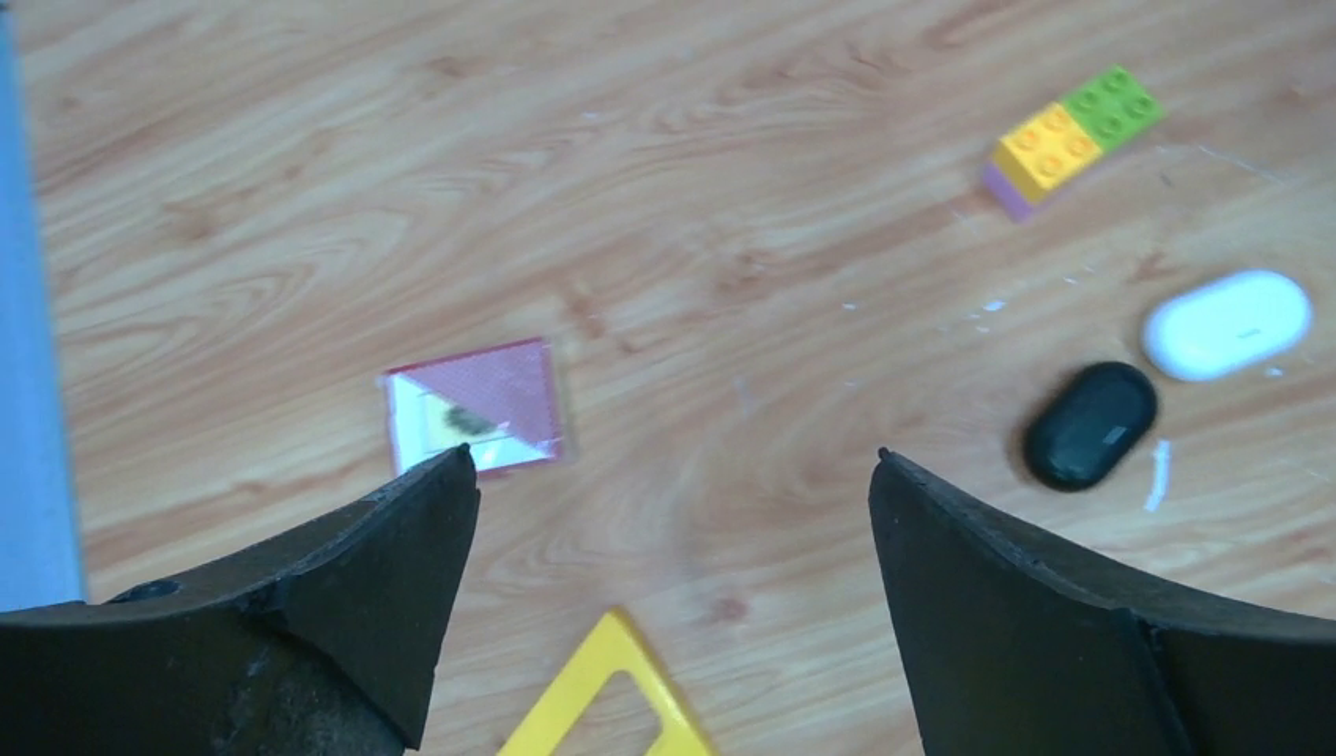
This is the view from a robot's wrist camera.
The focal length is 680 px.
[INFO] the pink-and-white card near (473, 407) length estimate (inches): 3.5
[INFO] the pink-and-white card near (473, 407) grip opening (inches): 2.4
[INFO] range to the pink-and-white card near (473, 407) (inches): 13.6
